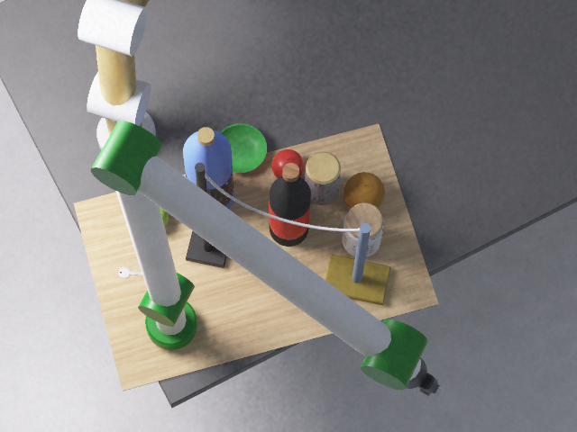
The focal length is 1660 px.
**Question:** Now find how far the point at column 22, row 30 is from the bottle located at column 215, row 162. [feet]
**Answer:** Somewhere around 2 ft.

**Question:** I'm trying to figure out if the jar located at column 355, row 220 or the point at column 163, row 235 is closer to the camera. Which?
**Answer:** The point at column 163, row 235 is in front.

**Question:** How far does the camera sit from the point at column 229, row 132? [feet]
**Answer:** 11 ft from the camera.

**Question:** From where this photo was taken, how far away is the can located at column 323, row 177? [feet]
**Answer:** Close to 10 ft.

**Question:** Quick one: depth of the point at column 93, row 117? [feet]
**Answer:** Roughly 11 ft from the viewpoint.

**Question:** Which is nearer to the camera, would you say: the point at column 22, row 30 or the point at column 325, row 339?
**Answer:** That's the point at column 22, row 30.

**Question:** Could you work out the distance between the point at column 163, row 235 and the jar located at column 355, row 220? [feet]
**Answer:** They're about 2 ft apart.

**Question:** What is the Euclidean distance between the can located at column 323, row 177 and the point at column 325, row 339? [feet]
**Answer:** Approximately 3 ft.

